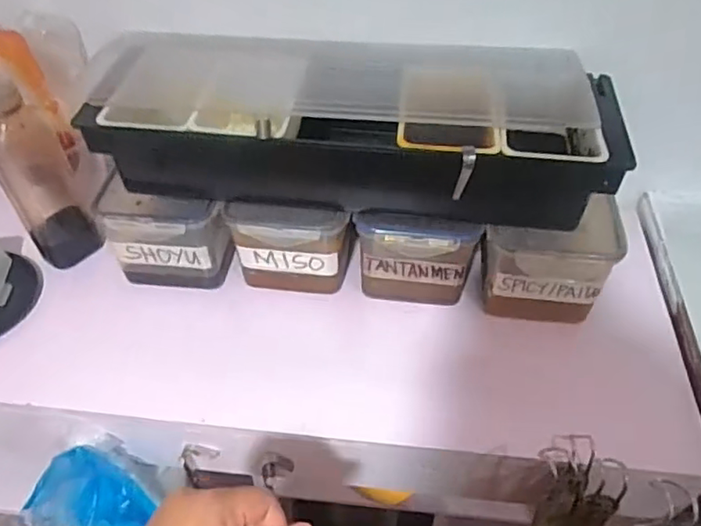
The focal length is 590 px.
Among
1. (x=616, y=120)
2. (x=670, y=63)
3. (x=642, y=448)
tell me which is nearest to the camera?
(x=616, y=120)

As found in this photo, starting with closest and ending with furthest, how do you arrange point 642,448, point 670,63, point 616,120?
point 616,120 < point 642,448 < point 670,63

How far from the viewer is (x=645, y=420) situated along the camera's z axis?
589 millimetres

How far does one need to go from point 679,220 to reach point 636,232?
1.85 inches

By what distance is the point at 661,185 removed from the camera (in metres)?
0.718

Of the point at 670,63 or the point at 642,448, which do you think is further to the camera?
the point at 670,63

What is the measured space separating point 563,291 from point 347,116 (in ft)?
0.885

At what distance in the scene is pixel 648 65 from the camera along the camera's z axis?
68.3 cm

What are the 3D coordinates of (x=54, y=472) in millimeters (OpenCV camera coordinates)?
(-283, 200, 562)

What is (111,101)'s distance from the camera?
54.1 centimetres

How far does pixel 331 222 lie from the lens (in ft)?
1.871

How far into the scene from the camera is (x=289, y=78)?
57.3 centimetres

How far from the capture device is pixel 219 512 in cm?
33.3

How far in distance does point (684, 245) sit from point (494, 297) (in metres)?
0.243

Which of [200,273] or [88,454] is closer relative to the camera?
[88,454]

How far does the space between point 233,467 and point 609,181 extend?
46.8cm

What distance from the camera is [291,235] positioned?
571 millimetres

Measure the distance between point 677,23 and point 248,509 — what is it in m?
0.662

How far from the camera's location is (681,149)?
0.691 metres

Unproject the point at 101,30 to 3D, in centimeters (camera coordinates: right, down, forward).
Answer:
(-28.2, -26.2, 66.5)

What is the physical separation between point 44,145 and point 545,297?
520 mm

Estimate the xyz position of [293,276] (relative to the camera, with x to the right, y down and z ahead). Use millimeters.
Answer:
(-61, 15, 634)
